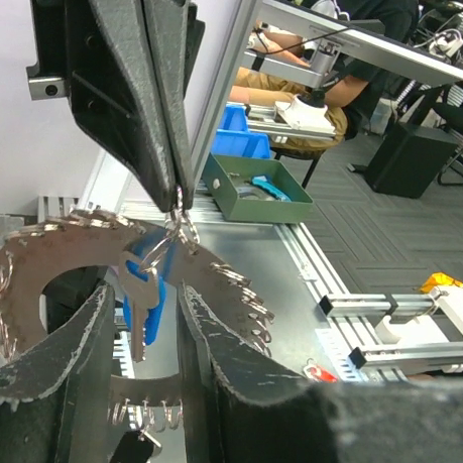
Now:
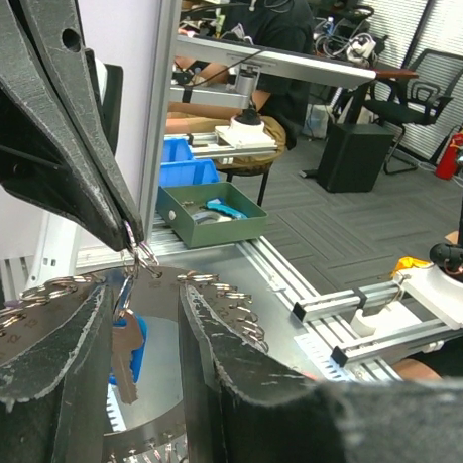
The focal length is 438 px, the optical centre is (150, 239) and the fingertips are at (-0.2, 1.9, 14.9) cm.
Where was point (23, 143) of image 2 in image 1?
[104, 83]
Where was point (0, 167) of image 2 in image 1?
[76, 99]
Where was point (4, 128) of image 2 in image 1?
[90, 63]
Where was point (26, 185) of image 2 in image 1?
[96, 122]
